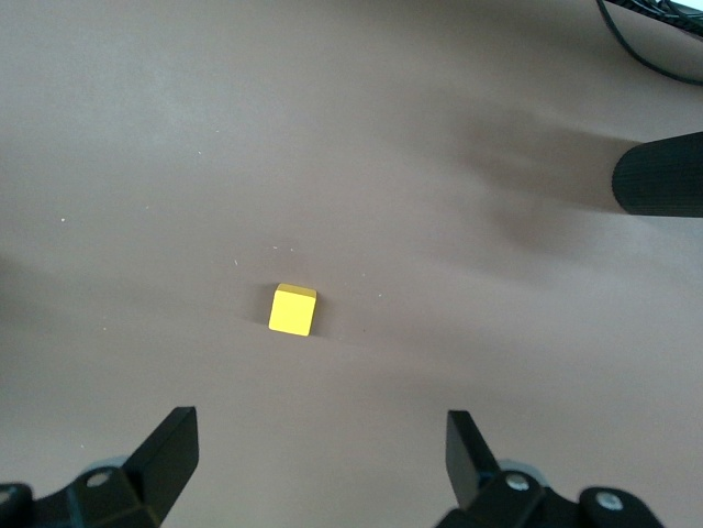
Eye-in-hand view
Is the pointing axis of your fingers within 2.8 cm of the yellow block located at [293, 301]?
Options: Yes | No
No
Distance from the jaw tips to the yellow block located at [293, 301] along the approach axis?
Options: 35.1 cm | 22.9 cm
35.1 cm
